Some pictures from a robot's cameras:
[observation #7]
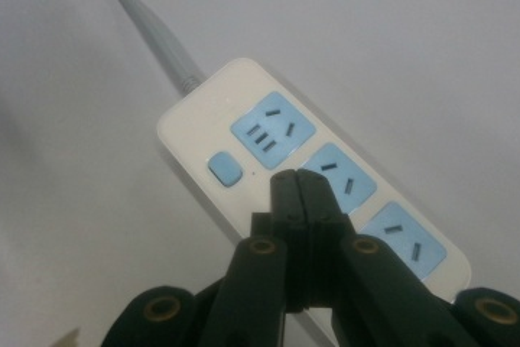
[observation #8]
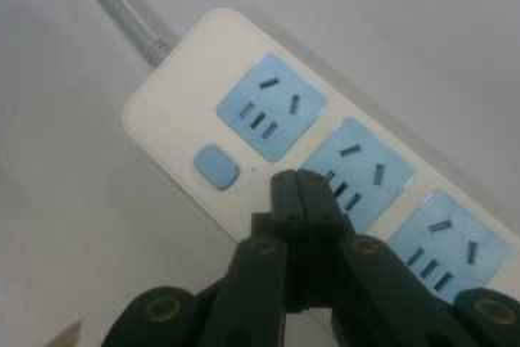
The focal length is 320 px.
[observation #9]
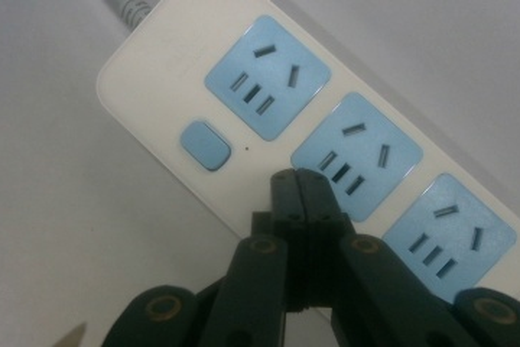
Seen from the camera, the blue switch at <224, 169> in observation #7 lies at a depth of 16.1 cm.
